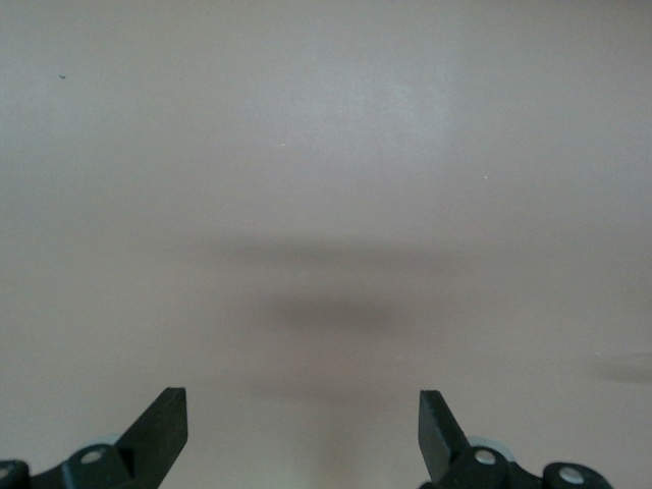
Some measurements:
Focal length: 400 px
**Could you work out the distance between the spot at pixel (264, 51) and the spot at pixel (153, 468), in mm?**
502 mm.

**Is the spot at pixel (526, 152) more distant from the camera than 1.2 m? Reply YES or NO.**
NO.

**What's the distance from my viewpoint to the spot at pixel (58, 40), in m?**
0.518 m.

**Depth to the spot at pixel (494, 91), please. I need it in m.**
0.499 m.

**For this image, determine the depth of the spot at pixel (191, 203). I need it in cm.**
55.2 cm.

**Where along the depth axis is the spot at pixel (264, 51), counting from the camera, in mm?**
506 mm.

